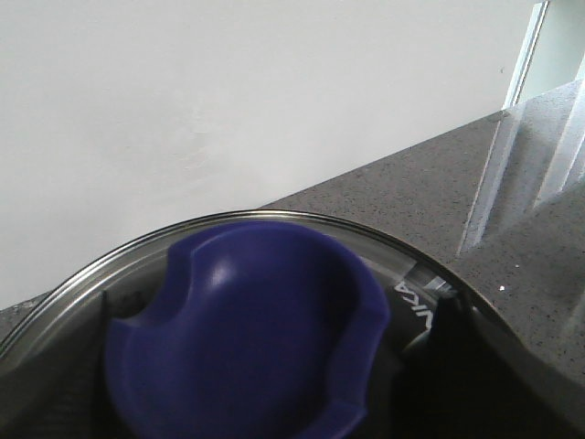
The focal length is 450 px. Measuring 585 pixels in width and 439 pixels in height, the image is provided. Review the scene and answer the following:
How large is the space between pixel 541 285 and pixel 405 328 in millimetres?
305

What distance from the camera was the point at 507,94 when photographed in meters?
0.67

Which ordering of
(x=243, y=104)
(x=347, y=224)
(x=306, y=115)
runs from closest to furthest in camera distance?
(x=347, y=224) < (x=243, y=104) < (x=306, y=115)

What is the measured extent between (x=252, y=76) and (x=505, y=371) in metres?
0.34

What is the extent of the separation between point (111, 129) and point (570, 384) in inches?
12.90

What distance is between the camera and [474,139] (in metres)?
0.61

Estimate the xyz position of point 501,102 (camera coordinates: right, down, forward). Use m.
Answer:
(0.310, -0.146, 0.676)

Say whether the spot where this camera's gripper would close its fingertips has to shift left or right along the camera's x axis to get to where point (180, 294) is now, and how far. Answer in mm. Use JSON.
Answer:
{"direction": "left", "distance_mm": 27}

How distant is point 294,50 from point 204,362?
0.35m

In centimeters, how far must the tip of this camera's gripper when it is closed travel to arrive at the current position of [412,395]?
3.8

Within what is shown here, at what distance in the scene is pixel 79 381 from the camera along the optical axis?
74 mm

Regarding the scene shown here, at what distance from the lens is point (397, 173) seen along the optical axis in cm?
53.3

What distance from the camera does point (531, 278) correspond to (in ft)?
1.31

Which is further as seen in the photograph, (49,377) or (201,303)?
(201,303)

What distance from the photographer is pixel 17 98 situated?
290 mm

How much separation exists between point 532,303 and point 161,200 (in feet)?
1.07

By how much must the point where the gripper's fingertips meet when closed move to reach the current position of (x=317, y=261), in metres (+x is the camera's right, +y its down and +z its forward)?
(0.007, -0.017, 0.002)

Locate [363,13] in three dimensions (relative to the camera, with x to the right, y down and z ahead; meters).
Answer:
(0.066, -0.177, 0.427)

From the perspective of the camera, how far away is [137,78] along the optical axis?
32.9 centimetres

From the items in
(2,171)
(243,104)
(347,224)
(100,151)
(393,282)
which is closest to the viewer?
(393,282)

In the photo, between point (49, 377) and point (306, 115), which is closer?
point (49, 377)

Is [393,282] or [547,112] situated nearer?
[393,282]

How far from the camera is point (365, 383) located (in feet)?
0.30

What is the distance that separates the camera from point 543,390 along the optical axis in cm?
7.5

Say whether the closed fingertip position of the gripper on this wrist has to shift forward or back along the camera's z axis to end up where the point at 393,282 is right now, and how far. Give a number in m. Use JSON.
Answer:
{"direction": "forward", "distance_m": 0.051}

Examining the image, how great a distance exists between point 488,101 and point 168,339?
655 mm

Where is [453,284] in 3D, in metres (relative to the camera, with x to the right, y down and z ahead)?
(0.059, 0.030, 0.165)
